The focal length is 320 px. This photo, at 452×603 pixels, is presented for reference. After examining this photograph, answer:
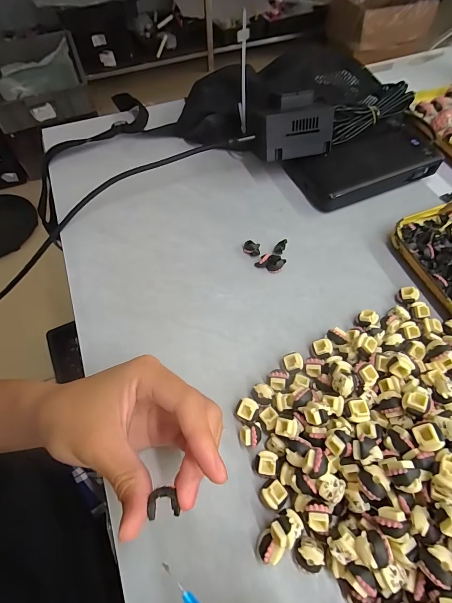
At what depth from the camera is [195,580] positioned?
0.196 meters

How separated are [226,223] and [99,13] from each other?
6.946ft

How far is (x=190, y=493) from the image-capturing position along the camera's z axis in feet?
0.498

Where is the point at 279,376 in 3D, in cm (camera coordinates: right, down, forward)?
(4.0, 5.6, 24.1)

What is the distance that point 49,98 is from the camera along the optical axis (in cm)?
127.2

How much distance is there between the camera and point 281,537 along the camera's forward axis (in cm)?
18.1

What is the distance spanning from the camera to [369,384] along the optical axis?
0.225 m

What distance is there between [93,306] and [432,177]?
1.315ft

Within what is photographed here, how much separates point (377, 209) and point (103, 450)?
34.8cm

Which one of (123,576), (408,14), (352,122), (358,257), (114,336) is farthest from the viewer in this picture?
(408,14)

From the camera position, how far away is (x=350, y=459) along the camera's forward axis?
0.197 metres

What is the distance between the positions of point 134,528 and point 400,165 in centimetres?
40.1

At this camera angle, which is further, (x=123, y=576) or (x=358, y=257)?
(x=358, y=257)

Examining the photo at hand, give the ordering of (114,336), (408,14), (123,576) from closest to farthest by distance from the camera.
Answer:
1. (123,576)
2. (114,336)
3. (408,14)

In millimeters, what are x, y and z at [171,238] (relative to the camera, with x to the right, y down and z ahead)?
(-56, -65, 330)

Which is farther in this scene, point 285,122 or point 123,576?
point 285,122

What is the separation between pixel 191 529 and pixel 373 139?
1.395ft

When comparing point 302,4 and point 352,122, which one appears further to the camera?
point 302,4

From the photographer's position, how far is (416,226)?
320 mm

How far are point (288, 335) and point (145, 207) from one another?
8.34 inches

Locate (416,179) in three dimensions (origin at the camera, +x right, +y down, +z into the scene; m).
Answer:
(0.218, -0.140, 0.367)

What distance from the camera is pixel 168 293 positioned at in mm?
298

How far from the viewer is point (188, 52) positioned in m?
1.982
